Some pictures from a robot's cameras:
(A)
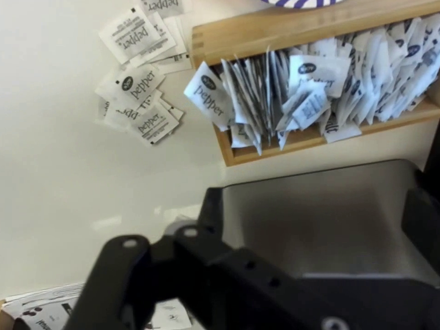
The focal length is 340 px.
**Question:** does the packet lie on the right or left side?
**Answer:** Left

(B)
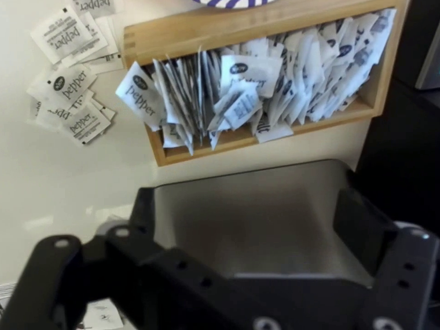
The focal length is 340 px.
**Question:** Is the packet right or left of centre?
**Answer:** Left

